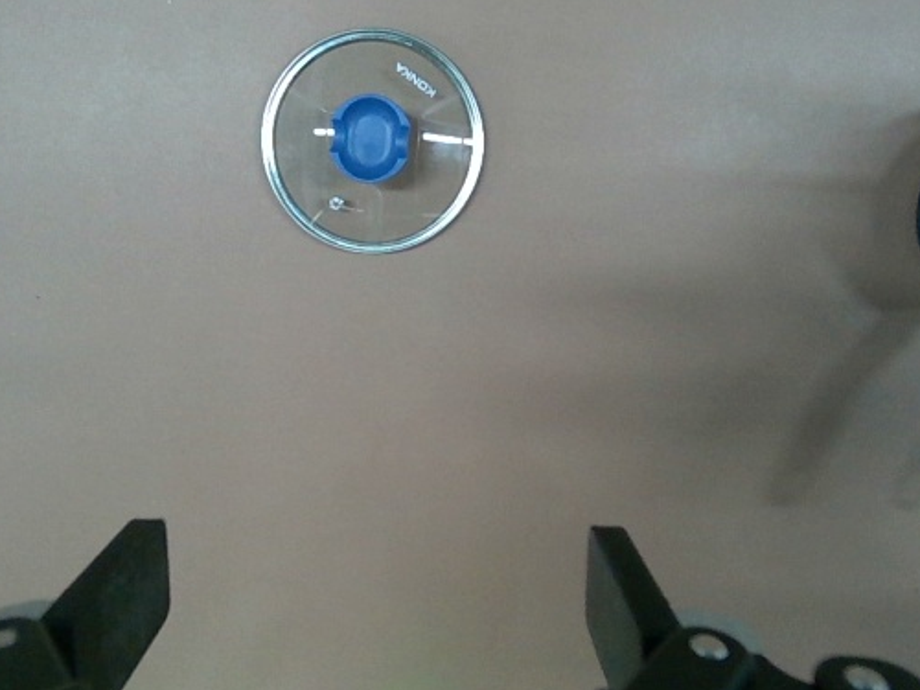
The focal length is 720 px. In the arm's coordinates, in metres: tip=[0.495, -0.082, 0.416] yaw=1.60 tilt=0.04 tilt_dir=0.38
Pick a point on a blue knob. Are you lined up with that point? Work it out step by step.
Blue knob: at (370, 142)
Spot straight below the gripper: (404, 308)
Gap right in the image ≈ -0.020 m
Gap up in the image ≈ 0.128 m
Image right, in the arm's axes = (cos(yaw), sin(yaw)) = (cos(1.60), sin(1.60)) = (-0.029, 1.000)
Image up, in the arm's axes = (-sin(yaw), cos(yaw)) = (-1.000, -0.029)
Move = gap right × image right + gap up × image up = -0.020 × (-0.029, 1.000) + 0.128 × (-1.000, -0.029) = (-0.127, -0.024) m
Goal = tip + move = (0.495, -0.082) + (-0.127, -0.024) = (0.368, -0.106) m
Length of the move = √((-0.127)² + (-0.024)²) = 0.129 m
Lined up (within 0.02 m)? 0.129 ≥ 0.02, so no
